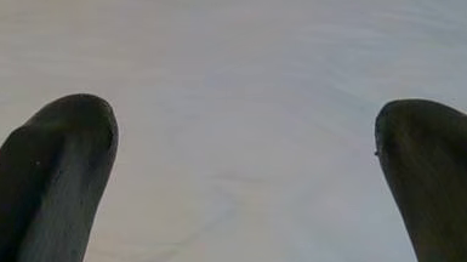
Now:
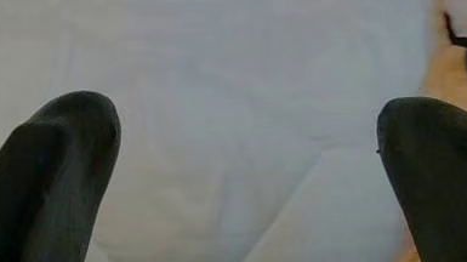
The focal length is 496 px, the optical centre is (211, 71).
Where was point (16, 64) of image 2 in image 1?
hidden
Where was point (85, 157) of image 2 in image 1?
on the gripper
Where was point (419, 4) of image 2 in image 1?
out of view
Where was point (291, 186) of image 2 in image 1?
out of view
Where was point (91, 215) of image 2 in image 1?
on the gripper
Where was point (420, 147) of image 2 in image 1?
on the gripper
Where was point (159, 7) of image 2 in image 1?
out of view
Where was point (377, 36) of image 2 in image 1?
out of view
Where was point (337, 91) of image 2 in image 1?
out of view
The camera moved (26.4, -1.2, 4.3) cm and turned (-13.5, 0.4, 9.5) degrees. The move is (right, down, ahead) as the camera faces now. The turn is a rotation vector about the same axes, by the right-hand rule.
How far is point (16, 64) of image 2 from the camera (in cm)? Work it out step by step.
In image 1: hidden, so can't triangulate
Estimated depth: about 31.7 cm
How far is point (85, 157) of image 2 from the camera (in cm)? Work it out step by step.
In image 1: it moves with the camera, so can't triangulate
Estimated depth: about 8.6 cm
